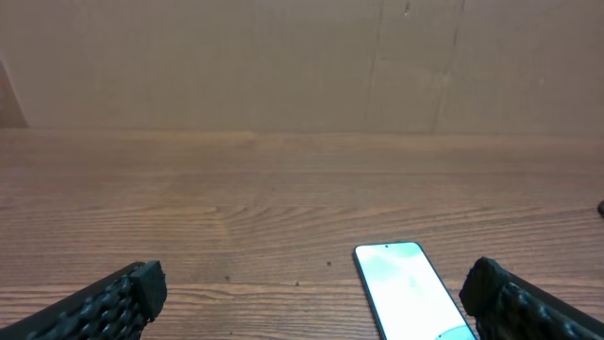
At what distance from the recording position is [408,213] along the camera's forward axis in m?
0.40

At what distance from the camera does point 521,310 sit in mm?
74

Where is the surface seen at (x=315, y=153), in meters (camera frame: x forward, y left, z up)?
(0.535, -0.022, 0.030)

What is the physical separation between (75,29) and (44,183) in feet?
0.87

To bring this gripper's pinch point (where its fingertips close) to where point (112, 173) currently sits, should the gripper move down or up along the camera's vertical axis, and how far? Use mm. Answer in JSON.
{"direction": "up", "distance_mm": 30}

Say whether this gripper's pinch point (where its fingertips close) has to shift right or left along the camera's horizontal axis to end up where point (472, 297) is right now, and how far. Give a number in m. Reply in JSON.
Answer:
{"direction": "right", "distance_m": 0.053}

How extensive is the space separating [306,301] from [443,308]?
0.398ft

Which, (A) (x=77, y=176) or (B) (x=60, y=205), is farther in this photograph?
(A) (x=77, y=176)

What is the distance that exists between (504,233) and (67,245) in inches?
19.84

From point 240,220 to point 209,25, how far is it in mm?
347

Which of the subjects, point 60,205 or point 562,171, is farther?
point 562,171

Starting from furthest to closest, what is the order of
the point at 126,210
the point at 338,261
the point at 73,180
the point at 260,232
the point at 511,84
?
1. the point at 511,84
2. the point at 73,180
3. the point at 126,210
4. the point at 260,232
5. the point at 338,261

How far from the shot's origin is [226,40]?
0.53 m

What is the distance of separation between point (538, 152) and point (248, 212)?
0.55 m

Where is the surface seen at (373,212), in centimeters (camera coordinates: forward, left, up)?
(39.9, -9.2, -5.3)

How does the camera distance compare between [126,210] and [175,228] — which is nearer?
[175,228]

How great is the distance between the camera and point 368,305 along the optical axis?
0.28m

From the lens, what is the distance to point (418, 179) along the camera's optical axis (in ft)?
1.54

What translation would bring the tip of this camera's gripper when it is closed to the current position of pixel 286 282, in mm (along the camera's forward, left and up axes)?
(203, 15, -75)

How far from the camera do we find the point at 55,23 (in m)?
0.50

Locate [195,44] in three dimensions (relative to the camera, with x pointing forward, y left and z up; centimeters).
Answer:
(52.9, 18.5, 21.8)

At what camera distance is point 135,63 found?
1.768 ft

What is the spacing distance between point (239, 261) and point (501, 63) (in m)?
0.58

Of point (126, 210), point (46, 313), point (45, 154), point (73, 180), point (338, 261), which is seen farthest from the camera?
point (45, 154)

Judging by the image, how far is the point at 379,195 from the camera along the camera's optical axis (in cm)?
43.2

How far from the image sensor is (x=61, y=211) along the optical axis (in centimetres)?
37.9

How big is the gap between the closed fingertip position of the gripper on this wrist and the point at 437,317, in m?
0.22
